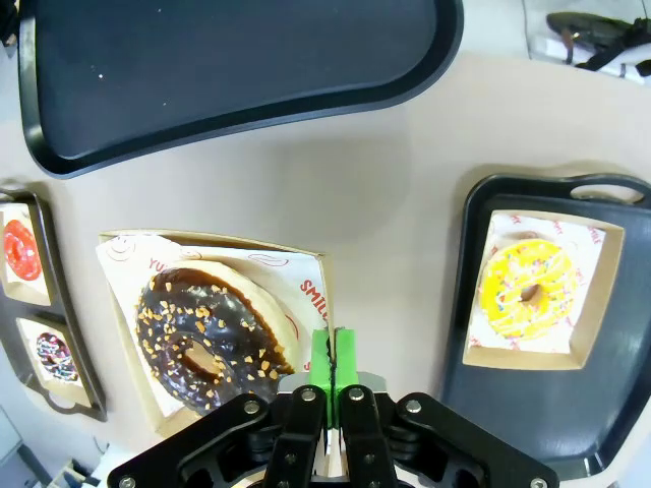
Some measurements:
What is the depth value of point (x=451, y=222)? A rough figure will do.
12 inches
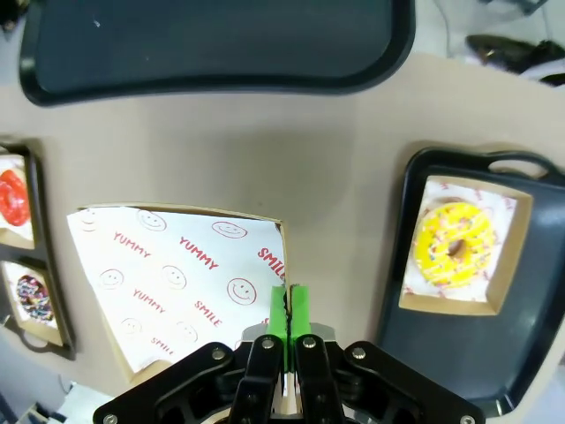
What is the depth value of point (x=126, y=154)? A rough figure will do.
14 inches
